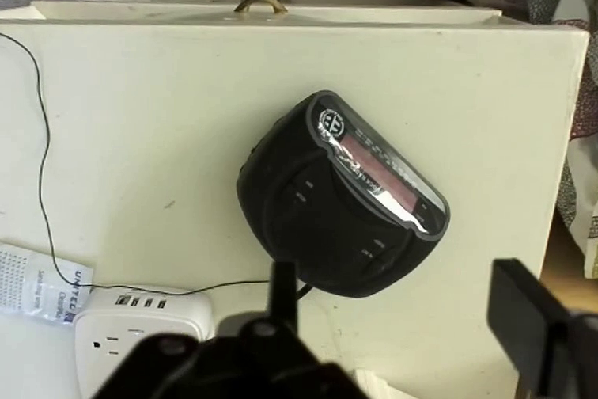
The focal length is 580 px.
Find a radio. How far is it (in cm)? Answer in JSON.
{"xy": [336, 201], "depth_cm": 36.8}
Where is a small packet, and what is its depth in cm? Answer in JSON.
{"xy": [40, 282], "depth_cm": 45.4}
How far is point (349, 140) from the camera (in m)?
0.372
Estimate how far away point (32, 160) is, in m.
0.416
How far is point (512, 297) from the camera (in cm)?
15.1
